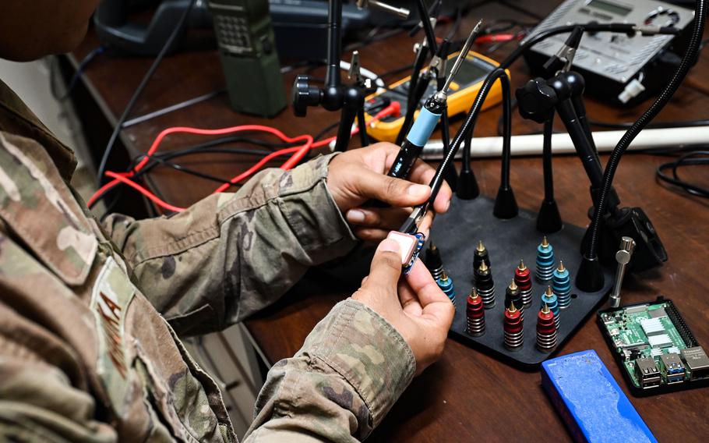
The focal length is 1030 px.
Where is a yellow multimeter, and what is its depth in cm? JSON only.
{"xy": [455, 95], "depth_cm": 107.5}
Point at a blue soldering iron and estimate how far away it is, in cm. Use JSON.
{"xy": [428, 118], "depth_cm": 82.4}
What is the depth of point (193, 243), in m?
0.897
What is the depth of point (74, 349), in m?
0.636
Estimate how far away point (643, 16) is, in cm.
107.9
